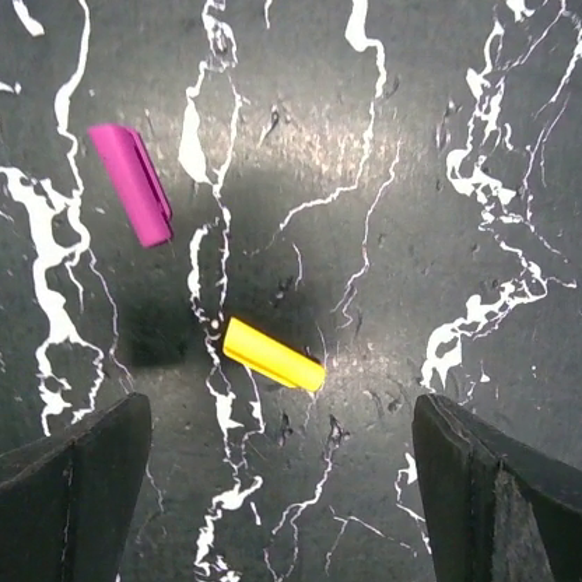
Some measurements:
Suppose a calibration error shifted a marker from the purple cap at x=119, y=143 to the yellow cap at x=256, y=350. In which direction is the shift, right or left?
right
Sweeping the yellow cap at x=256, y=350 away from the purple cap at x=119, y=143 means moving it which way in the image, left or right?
right
